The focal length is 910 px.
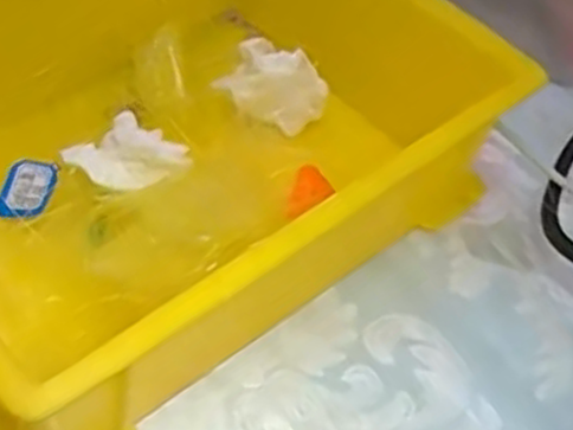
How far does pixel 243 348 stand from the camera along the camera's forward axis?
35.2 cm

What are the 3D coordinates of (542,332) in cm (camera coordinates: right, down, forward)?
(9.8, 4.5, 37.9)

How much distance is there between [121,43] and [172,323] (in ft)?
0.607

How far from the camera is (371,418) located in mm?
344

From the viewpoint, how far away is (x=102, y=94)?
42.6 centimetres

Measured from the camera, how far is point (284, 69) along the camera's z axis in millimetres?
407

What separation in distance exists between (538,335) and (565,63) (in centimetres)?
15.4

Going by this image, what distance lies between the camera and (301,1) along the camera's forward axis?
0.413 m

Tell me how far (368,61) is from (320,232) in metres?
0.132

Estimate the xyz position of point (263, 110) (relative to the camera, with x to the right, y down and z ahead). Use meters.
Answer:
(-0.011, -0.046, 0.403)

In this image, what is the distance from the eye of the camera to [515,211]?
0.419 meters

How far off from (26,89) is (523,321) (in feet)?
0.761

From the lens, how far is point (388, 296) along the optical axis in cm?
37.6

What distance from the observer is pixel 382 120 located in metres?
0.404

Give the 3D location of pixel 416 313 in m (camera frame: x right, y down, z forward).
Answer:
(0.049, 0.038, 0.373)

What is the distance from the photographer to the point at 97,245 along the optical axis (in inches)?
13.61
